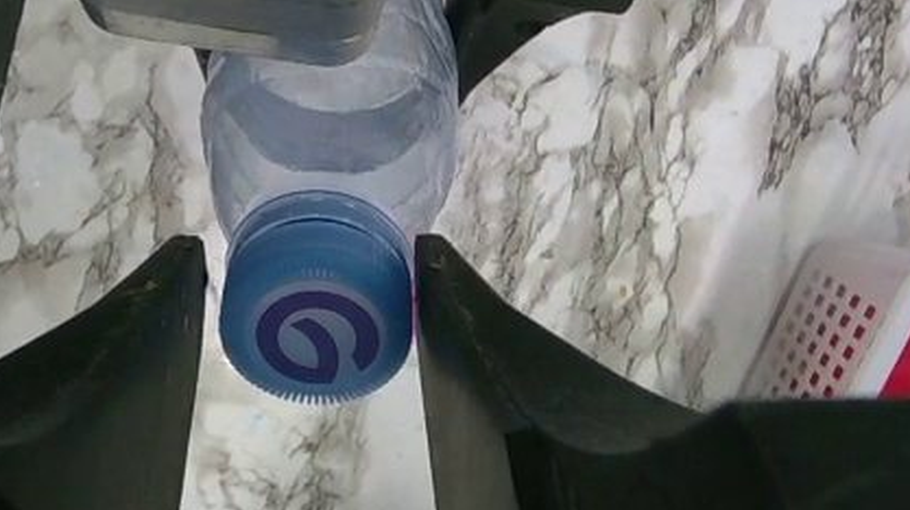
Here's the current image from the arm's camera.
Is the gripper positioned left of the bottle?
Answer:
yes
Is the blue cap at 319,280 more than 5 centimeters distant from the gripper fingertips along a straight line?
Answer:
no
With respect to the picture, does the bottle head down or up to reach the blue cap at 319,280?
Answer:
down
